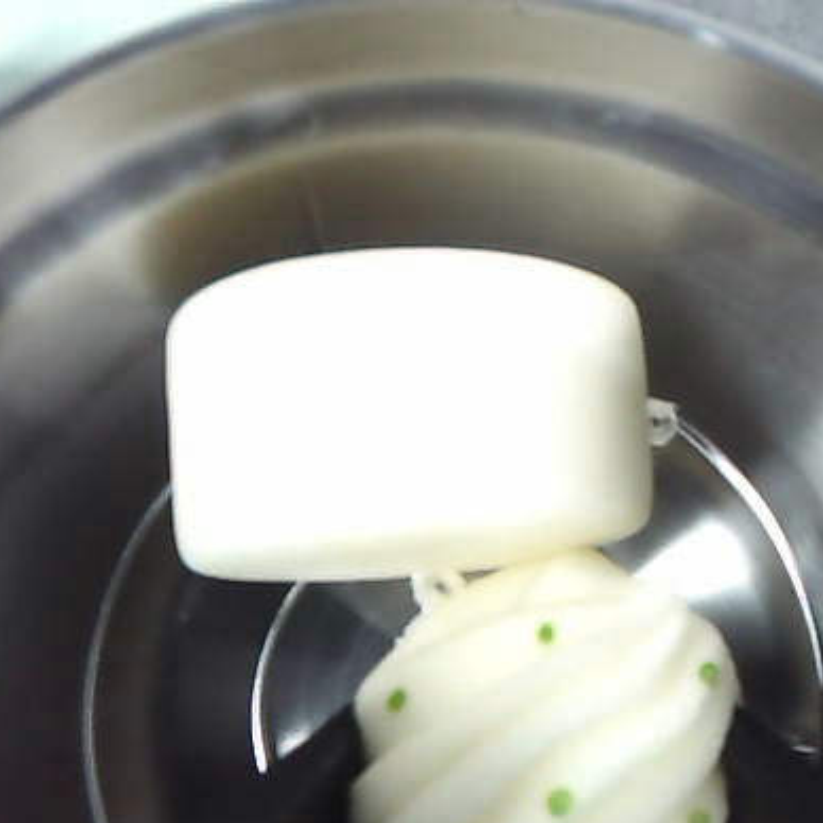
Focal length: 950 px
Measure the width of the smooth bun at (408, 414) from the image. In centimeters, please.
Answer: roughly 3.6cm
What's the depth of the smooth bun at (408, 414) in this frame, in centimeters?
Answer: roughly 10.2cm
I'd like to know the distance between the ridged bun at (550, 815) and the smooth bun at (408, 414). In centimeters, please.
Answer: roughly 4.4cm
